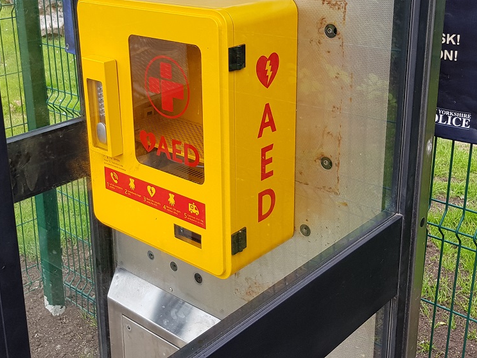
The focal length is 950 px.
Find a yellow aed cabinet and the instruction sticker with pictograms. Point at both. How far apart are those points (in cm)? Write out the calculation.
Yellow aed cabinet: pixel (192, 119), depth ≈ 159.7 cm
Instruction sticker with pictograms: pixel (156, 197), depth ≈ 166.8 cm
Difference in the image plane ≈ 15.2 cm
Depth difference = 166.8 − 159.7 = 7.1 cm
Straight-line distance = √(difference in the image plane² + depth difference²) = √(15.2² + 7.1²) = 16.8 cm
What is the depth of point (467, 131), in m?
1.784
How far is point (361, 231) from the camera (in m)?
1.553
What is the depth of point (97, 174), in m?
1.763
